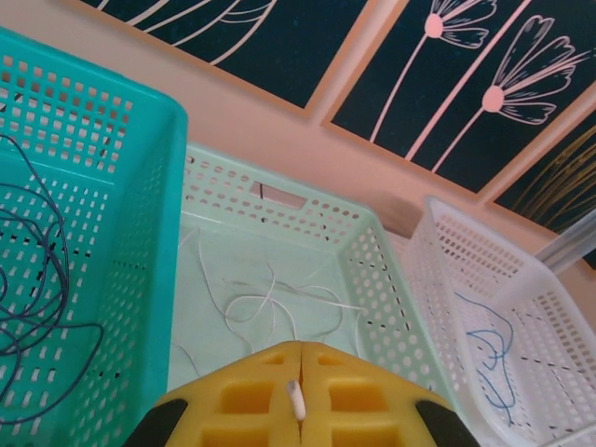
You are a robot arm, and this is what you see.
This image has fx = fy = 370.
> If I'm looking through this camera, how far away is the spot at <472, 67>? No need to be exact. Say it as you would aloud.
forty-eight centimetres
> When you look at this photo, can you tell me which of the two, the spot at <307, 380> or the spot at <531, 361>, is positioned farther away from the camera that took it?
the spot at <531, 361>
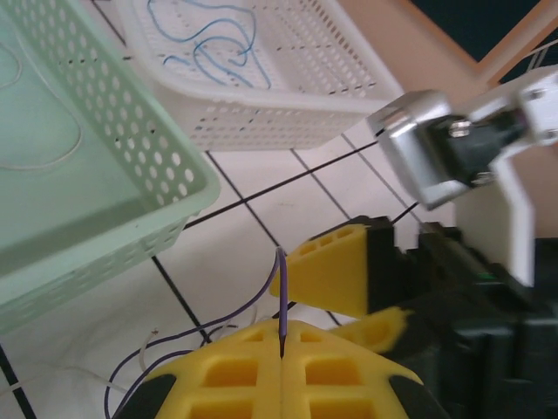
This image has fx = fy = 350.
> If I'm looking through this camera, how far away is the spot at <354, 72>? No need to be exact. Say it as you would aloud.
thirty-eight centimetres
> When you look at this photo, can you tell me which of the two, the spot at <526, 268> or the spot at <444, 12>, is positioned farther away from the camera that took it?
the spot at <444, 12>
